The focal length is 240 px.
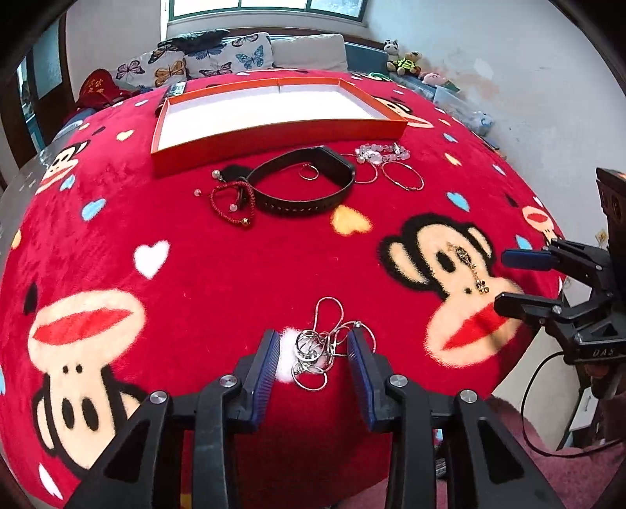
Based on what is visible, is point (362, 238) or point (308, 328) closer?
point (308, 328)

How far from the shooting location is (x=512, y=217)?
9.50 inches

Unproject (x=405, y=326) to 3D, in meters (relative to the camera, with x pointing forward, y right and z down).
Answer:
(0.141, 0.058, 0.034)

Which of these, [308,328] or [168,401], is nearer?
[168,401]

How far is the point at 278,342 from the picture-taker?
11.9 cm

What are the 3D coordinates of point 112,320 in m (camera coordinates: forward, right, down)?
(0.112, -0.129, 0.030)

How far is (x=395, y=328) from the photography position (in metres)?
0.140

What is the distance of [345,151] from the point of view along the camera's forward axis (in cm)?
23.5

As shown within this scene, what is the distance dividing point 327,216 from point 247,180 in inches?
2.62

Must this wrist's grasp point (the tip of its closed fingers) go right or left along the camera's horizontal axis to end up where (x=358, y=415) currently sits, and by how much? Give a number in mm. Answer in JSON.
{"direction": "right", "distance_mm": 24}

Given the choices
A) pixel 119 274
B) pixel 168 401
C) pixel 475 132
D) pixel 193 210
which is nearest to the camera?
pixel 168 401

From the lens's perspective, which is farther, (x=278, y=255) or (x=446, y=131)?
(x=446, y=131)

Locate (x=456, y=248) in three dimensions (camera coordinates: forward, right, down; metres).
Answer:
(0.185, 0.126, -0.021)

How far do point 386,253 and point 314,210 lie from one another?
0.062m

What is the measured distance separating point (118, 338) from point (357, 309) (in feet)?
0.498

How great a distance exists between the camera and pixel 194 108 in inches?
10.62

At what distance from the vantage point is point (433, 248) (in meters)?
0.180

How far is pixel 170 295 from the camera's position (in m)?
0.129

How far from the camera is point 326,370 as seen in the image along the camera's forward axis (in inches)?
4.79

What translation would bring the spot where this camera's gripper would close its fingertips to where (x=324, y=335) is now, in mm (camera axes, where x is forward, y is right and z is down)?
(1, 6, 1)

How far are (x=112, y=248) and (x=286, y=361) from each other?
15.6 cm

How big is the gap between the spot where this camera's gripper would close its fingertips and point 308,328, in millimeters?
5

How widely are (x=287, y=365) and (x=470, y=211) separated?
242mm

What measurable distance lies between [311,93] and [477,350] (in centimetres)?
42.5

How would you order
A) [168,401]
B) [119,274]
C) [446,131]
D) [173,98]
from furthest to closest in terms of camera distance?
[446,131] → [173,98] → [119,274] → [168,401]

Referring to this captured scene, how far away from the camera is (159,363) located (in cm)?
10.8

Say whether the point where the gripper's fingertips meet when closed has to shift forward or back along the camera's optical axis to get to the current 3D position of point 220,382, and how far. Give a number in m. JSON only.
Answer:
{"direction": "back", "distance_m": 0.057}
